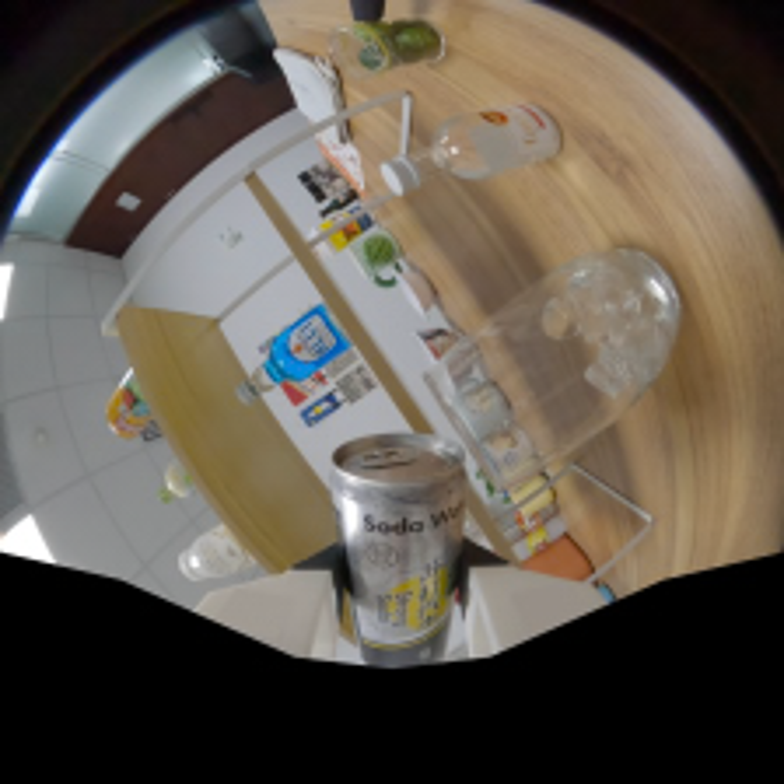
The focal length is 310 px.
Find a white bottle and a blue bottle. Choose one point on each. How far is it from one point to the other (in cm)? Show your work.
White bottle: at (477, 145), depth ≈ 9.4 cm
Blue bottle: at (313, 337), depth ≈ 19.7 cm
Difference across the image ≈ 11.4 cm
Depth difference = 19.7 − 9.4 = 10.3 cm
Straight-line distance = √(difference across the image² + depth difference²) = √(11.4² + 10.3²) = 15.4 cm
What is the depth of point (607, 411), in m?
0.09
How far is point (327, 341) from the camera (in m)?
0.20
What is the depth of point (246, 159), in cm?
178.2
